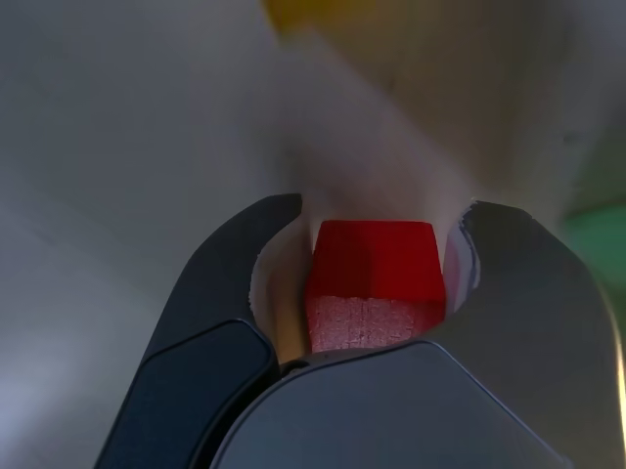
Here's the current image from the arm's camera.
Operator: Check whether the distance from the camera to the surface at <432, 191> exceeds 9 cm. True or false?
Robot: true
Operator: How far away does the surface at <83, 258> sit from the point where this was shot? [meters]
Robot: 0.199 m
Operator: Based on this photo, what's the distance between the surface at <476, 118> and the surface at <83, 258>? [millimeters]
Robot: 196 mm
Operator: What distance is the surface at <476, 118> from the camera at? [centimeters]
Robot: 13.1 cm
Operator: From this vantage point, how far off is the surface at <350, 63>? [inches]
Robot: 5.0 in
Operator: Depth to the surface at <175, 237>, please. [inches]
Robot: 7.1 in
